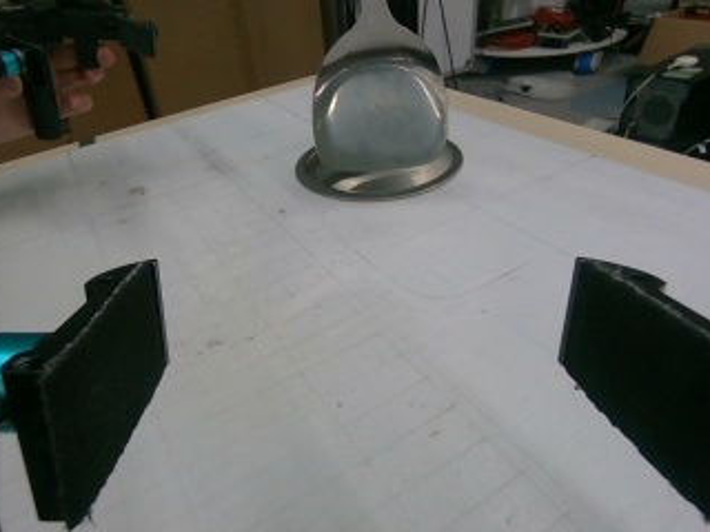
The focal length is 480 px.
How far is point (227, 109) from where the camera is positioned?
602 mm

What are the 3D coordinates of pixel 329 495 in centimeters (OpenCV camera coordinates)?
(-1.0, 8.9, 18.6)

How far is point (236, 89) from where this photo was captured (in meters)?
2.00

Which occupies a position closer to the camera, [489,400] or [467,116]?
[489,400]

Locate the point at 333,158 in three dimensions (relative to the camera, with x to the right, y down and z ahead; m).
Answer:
(-0.018, -0.089, 0.398)

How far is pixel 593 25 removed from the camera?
2572 mm

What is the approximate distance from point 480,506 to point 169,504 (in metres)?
0.12

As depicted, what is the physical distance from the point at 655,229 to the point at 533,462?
198 millimetres

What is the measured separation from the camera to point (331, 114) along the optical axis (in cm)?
37.8

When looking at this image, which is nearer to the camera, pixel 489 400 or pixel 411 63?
pixel 489 400

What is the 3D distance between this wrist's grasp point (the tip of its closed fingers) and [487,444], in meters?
0.12

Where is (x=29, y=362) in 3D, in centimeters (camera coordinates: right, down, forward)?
(-4.2, 1.3, 5.9)

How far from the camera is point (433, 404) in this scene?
0.22 metres

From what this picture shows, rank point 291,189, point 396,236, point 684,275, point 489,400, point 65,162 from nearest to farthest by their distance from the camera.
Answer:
point 489,400
point 684,275
point 396,236
point 291,189
point 65,162

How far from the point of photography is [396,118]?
1.237ft

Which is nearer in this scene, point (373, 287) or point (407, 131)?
point (373, 287)

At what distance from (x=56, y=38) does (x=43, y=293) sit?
210mm

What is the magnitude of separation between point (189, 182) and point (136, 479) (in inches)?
11.85

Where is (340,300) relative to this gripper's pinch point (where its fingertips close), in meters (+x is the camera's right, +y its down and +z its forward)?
(-0.008, 0.012, 0.170)

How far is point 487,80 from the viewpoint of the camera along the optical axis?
102.79 inches

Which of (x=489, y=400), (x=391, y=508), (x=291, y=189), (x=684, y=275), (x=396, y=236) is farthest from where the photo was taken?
(x=291, y=189)

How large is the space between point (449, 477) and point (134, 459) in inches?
5.31

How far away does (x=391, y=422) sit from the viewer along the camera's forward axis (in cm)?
21.1

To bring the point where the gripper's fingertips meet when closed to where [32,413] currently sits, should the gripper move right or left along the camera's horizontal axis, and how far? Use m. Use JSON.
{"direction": "left", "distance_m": 0.040}

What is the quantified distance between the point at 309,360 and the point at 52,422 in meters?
0.19

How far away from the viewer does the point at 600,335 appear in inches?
3.64

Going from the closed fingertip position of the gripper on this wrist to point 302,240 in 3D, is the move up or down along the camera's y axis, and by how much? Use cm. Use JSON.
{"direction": "up", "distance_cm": 2.6}
